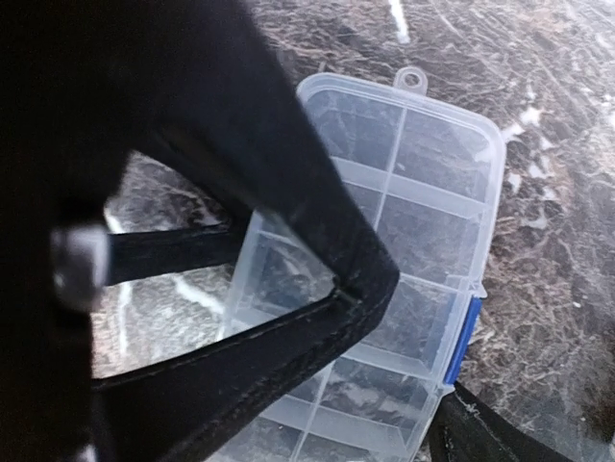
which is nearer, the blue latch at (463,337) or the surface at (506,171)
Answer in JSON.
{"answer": "blue latch at (463,337)"}
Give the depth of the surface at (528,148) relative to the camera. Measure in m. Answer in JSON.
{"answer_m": 0.10}
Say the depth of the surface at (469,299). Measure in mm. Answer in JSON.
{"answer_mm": 78}
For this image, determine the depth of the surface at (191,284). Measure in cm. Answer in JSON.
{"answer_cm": 11}
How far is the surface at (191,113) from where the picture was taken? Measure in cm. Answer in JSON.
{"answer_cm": 2}
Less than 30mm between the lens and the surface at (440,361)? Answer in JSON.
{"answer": false}
